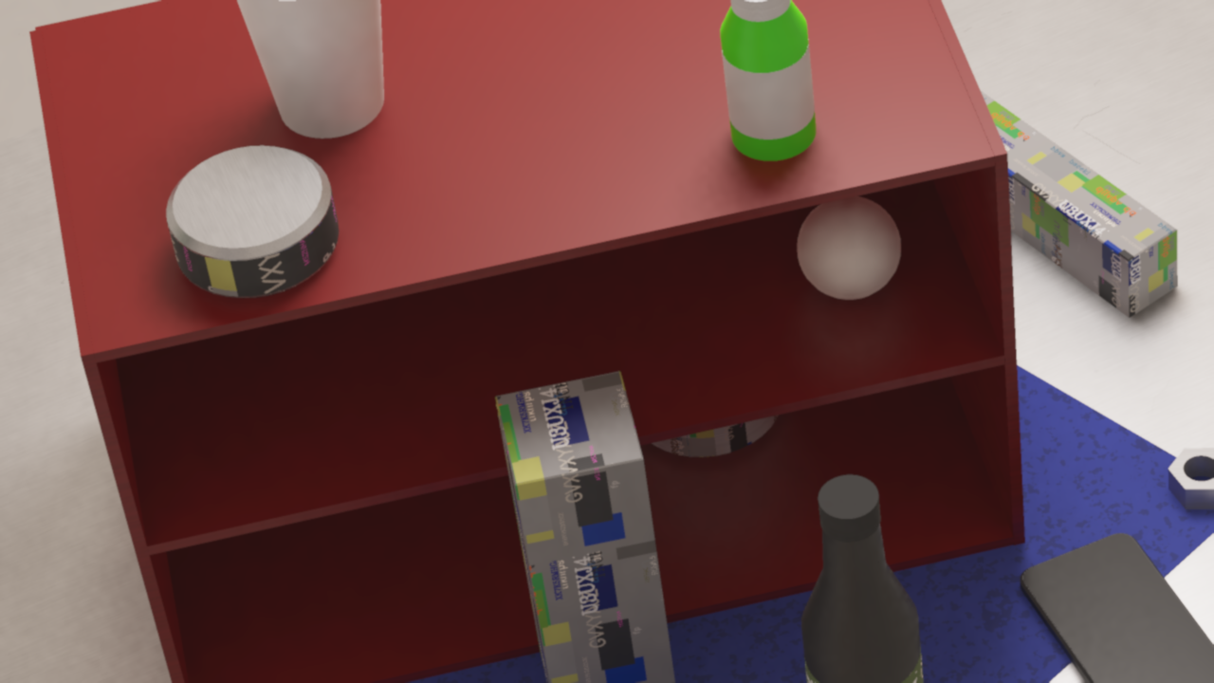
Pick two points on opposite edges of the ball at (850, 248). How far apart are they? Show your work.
Physical size ~ 5.6 cm
Edge pixels: (798, 260), (899, 238)
Apparent size = sqrt((899 - 798)**2 + (260 - 238)**2) = 103 px
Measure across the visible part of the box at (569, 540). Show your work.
Physical size ~ 6.9 cm
Edge pixels: (522, 549), (651, 526)
Apparent size = sqrt((651 - 522)**2 + (549 - 526)**2) = 131 px
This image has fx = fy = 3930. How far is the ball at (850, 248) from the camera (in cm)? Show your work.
Depth = focal length * physical size / apparent size = 3930 * 5.6 / 103 = 213.7 cm
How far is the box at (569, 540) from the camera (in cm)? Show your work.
Depth = focal length * physical size / apparent size = 3930 * 6.9 / 131 = 207.0 cm
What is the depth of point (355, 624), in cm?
222.2
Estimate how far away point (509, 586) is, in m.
2.23
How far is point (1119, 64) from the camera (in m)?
2.51
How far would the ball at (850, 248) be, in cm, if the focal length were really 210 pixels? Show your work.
Depth = focal length * physical size / apparent size = 210 * 5.6 / 103 = 11.4 cm
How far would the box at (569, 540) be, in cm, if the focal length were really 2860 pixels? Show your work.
Depth = focal length * physical size / apparent size = 2860 * 6.9 / 131 = 150.6 cm
